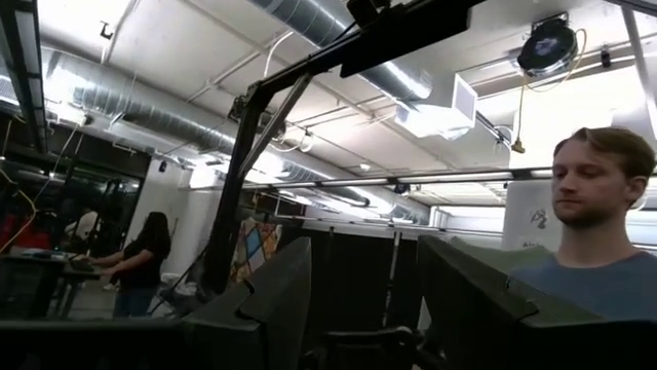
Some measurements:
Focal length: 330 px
Query: From this vantage point, how far off is the person near x=589, y=247? Give it in metres. Tell me briefly.
Result: About 0.65 m.
Query: depth from camera for point x=65, y=152
Give it in metres. Tell me briefly.
Result: Maybe 4.69 m.
Query: Guess how far point x=503, y=48 is from the lens. Give it in metres. Tell me briefly.
Result: Somewhere near 2.24 m.
Query: Check whether the distance from the camera to point x=598, y=168 exceeds 1 m.
Result: No.
Query: Given point x=514, y=239 and point x=136, y=308, return the one closer to the camera. Tell me briefly.
Result: Should be point x=514, y=239.
